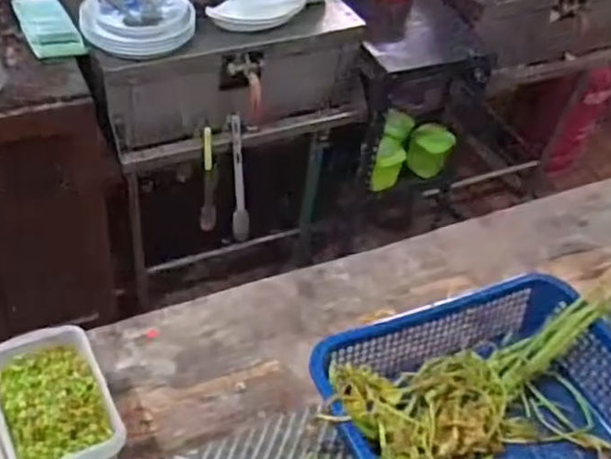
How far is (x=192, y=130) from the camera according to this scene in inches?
61.22

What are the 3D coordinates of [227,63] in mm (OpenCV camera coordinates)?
(-165, -340, 1444)

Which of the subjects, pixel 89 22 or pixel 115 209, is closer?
pixel 89 22

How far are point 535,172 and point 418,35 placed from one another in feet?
3.201

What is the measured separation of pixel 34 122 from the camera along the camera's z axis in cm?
127.5

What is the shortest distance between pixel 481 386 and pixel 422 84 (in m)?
1.101

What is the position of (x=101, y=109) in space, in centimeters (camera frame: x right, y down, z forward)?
(-42.3, -24.5, 140.0)

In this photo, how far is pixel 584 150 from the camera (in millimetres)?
2369

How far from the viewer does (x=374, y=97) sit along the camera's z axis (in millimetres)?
1621

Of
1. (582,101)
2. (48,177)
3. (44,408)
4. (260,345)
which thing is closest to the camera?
(44,408)

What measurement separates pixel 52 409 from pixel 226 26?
101.7 centimetres

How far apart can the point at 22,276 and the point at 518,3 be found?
1350 millimetres

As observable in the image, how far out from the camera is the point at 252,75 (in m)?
1.454

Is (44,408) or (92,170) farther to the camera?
(92,170)

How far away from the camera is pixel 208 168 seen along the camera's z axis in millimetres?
1490

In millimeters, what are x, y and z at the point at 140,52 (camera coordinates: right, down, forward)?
(-337, -355, 1390)

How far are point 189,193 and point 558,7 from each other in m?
1.008

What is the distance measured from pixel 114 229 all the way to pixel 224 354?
3.073ft

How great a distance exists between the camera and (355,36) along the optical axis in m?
1.510

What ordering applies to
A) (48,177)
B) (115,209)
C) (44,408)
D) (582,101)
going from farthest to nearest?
(582,101), (115,209), (48,177), (44,408)

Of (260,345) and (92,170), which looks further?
(92,170)

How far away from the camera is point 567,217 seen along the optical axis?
1.019 m

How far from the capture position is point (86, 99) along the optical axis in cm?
133.9
